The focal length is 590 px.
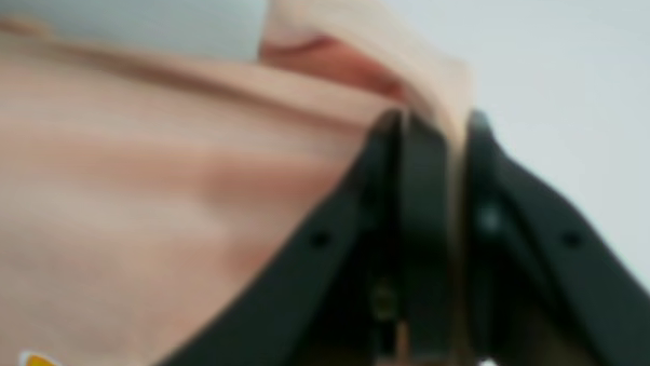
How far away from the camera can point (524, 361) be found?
8.3 cm

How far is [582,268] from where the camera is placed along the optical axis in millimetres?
72

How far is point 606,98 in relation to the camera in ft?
1.181

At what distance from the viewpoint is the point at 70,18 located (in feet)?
1.570

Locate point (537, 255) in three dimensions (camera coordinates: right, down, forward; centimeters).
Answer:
(2.9, 1.0, 7.8)

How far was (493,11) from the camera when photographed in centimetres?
39.8

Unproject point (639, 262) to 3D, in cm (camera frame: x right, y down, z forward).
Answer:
(18.8, 4.8, 32.6)

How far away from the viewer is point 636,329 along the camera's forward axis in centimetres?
6.1

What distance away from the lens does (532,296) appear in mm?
77

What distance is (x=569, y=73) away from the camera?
14.61 inches

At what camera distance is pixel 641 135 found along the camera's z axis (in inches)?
13.69
